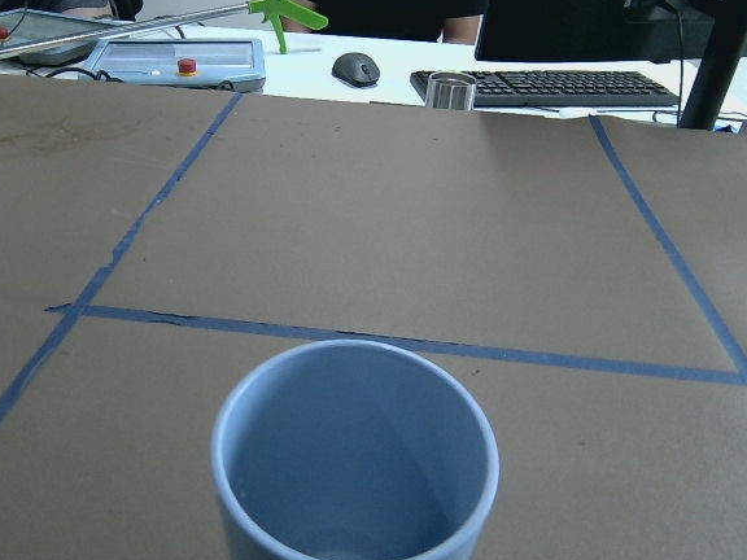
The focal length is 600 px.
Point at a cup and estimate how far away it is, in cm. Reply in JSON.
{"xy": [355, 458], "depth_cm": 21.7}
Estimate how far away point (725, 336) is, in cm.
37.0
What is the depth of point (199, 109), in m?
0.65
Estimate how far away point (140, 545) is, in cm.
24.3
